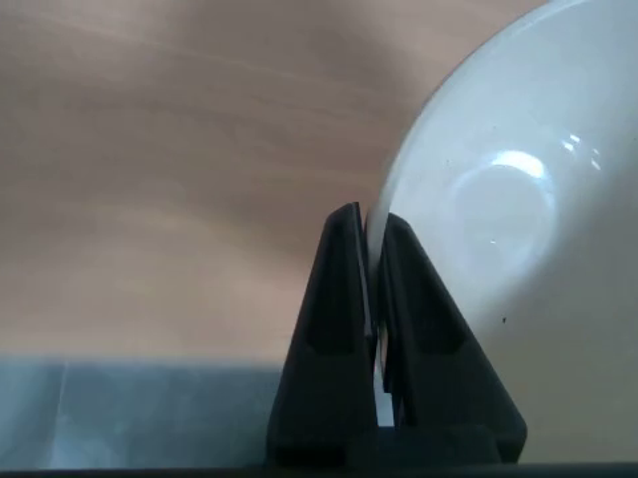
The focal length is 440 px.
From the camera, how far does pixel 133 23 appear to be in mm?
202

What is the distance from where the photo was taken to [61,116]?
19.2cm

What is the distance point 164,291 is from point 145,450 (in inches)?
30.87

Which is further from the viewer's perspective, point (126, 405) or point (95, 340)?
point (126, 405)

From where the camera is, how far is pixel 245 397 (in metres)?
0.891

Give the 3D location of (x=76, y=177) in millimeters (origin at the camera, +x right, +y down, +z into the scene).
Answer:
(-106, -27, 192)

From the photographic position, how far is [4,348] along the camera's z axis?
187 mm

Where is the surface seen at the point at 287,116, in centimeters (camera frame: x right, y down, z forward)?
(-1.5, -6.1, 21.7)

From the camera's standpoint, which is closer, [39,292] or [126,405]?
[39,292]

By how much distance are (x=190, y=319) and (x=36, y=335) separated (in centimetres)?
6.4

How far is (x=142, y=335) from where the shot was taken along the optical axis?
0.197 m

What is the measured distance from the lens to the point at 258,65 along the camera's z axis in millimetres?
215

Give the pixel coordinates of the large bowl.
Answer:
(576,239)

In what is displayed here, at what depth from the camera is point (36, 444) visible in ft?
2.377

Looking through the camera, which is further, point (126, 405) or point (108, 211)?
point (126, 405)

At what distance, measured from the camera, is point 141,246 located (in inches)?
7.79

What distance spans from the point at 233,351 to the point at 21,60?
156 mm

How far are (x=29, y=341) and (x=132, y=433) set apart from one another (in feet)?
2.483
